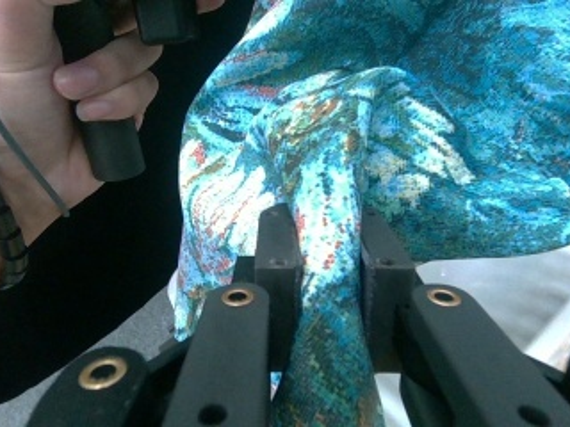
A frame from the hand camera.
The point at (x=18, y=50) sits 16.0 cm from the camera.
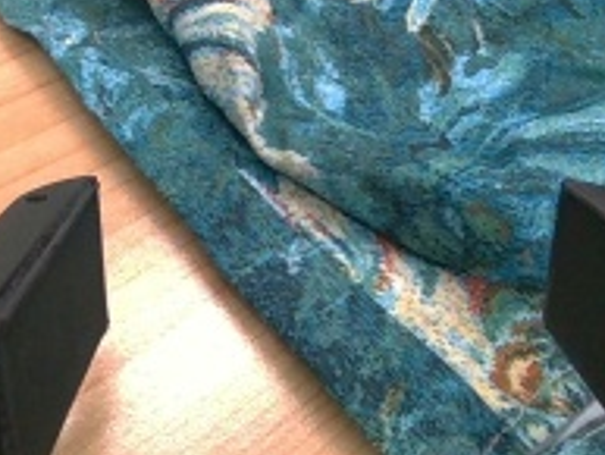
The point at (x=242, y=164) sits 14.2 cm from the camera.
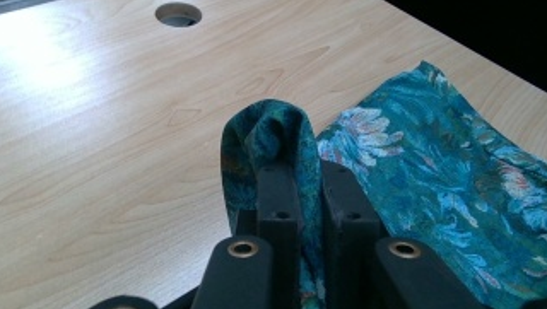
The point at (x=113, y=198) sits 24.6 cm from the camera.
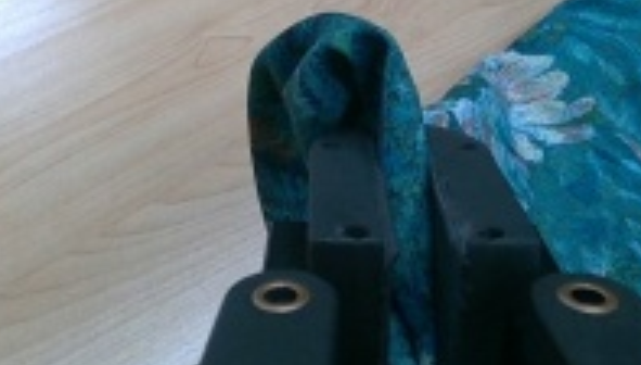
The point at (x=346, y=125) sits 10.9 cm from the camera.
